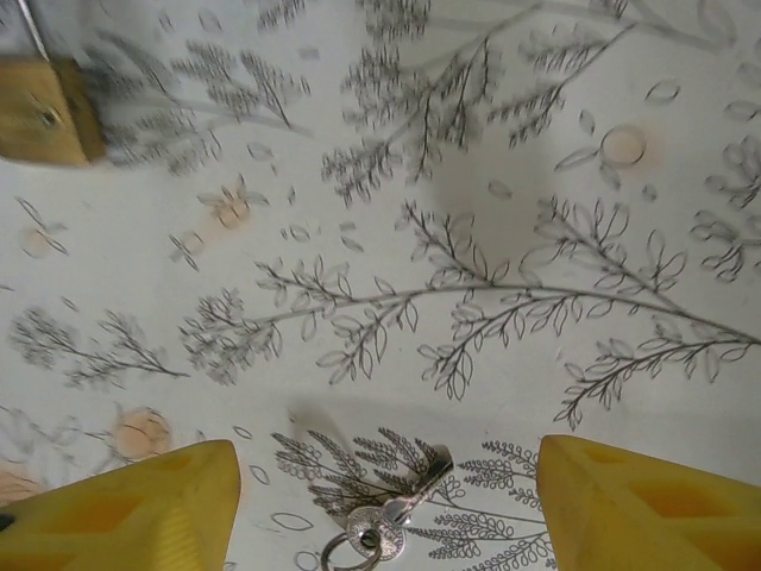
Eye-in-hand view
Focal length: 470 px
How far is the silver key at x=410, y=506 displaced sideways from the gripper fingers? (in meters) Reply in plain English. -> From here, 0.006 m to the right.
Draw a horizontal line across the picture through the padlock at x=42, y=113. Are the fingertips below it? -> Yes.
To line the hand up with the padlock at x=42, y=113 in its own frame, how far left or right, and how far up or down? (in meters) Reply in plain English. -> Go 0.085 m to the left and 0.062 m up.
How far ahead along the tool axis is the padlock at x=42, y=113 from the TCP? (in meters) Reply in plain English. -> That'd be 0.052 m.
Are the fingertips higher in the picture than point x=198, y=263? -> No.
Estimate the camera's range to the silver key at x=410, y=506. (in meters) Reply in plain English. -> The depth is 0.116 m.
